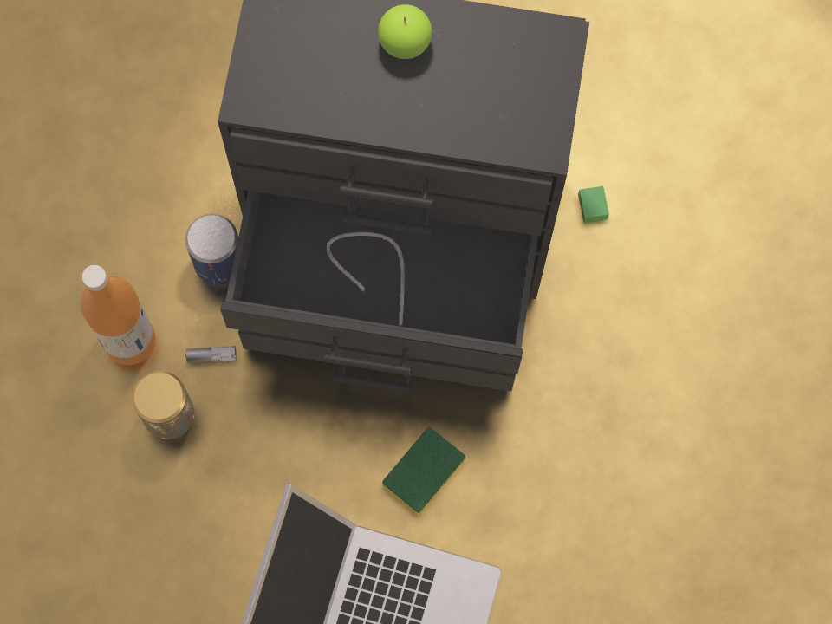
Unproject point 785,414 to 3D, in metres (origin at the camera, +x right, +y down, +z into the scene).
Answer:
(0.529, 0.147, 2.491)

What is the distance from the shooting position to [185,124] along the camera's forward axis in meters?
2.613

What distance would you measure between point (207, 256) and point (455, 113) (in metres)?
0.518

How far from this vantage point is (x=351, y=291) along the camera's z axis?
2320 mm

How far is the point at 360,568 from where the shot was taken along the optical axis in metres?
2.411

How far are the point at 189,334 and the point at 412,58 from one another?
2.062ft

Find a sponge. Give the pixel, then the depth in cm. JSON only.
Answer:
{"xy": [423, 471], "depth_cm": 243.7}

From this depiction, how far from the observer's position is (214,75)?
263.6cm

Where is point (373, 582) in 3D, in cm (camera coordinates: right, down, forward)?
(-5.8, 37.4, 240.6)

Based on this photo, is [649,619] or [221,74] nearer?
[649,619]

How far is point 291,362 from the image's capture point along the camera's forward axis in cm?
250.8

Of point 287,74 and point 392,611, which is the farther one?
point 392,611

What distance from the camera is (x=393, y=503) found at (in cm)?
245.0

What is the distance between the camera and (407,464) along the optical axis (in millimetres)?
2440

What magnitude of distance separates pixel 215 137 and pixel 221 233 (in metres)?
0.222

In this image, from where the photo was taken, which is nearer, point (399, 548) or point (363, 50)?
point (363, 50)

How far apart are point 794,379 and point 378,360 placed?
1.972 feet

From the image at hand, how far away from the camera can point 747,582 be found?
2.422 metres
